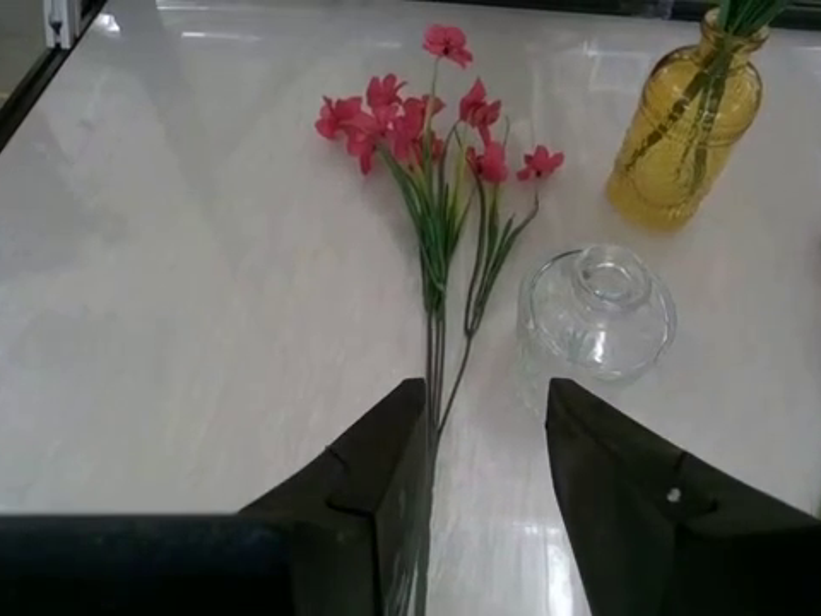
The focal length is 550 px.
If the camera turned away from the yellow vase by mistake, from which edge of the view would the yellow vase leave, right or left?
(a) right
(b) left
(a) right

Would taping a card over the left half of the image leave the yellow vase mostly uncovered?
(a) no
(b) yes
(b) yes

